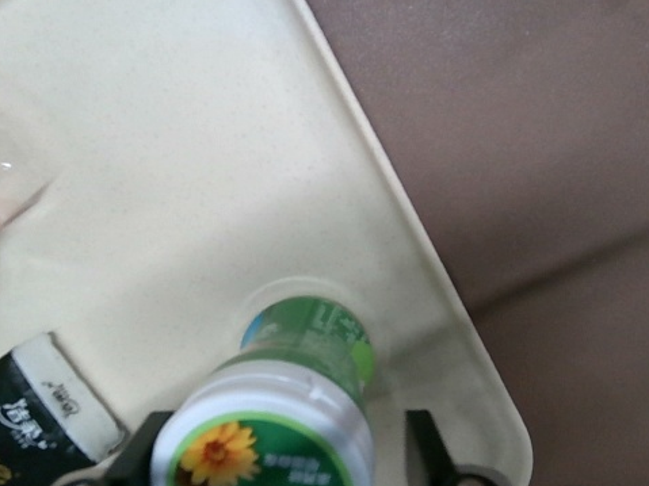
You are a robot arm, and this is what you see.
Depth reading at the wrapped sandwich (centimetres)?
I don't see the wrapped sandwich anywhere in the frame.
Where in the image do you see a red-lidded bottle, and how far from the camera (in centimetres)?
I can't answer that: there isn't a red-lidded bottle in the photo.
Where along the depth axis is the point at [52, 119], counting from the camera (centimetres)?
approx. 19.7 centimeters
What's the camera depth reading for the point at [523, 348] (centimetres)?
approx. 19.5 centimeters
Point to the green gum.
[274, 442]
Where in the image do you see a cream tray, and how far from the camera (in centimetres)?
[160, 125], 19.3 centimeters
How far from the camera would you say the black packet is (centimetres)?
approx. 19.2 centimeters
